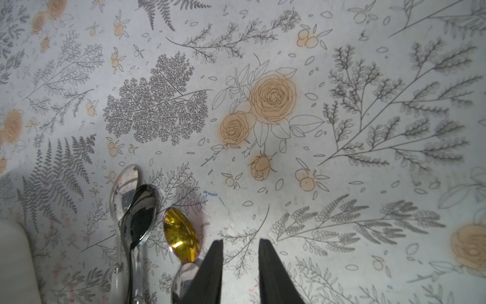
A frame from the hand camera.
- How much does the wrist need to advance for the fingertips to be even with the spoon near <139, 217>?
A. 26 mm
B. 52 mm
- B
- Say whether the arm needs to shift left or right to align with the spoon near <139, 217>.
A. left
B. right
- A
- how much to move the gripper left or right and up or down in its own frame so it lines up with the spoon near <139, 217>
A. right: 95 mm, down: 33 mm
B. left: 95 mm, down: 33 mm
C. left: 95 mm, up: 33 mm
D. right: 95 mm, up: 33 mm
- B
